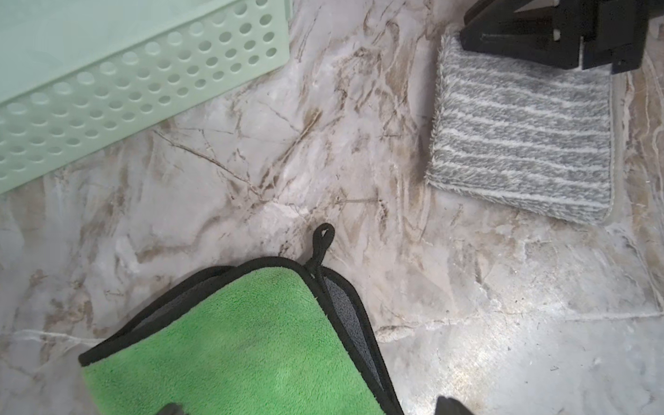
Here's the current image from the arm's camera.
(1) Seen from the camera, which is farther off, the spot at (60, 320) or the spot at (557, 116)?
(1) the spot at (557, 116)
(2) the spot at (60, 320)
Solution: 1
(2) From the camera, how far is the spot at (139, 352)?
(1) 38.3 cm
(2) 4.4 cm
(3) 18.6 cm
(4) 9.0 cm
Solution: 3
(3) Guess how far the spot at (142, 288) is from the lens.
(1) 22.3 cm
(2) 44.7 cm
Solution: 1
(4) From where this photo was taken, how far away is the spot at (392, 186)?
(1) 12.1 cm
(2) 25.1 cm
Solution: 2
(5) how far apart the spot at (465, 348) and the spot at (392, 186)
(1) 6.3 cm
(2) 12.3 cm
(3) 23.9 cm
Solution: 2
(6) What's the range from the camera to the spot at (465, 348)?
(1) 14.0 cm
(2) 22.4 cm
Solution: 2
